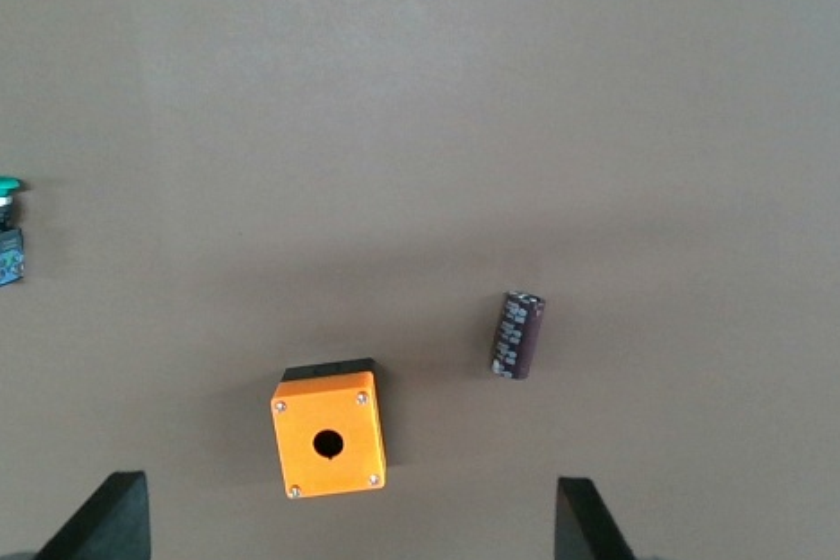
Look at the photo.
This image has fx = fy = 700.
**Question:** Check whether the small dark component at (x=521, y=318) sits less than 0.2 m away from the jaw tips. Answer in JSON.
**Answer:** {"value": false}

